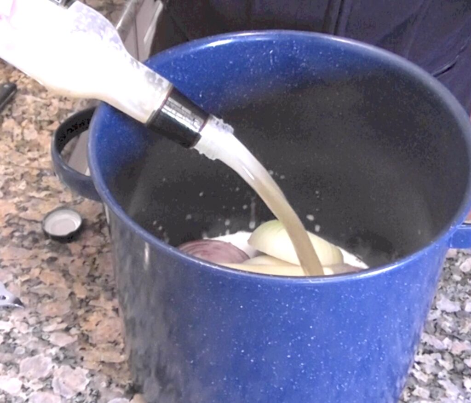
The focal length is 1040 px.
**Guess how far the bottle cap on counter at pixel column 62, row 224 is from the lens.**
Approximately 95 cm

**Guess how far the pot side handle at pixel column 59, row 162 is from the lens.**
Approximately 80 cm

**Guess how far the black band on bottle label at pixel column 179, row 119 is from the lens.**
Approximately 84 cm

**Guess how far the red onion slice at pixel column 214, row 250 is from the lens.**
Approximately 98 cm

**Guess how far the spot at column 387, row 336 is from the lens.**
Approximately 74 cm

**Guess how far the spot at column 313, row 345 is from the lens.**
Approximately 71 cm

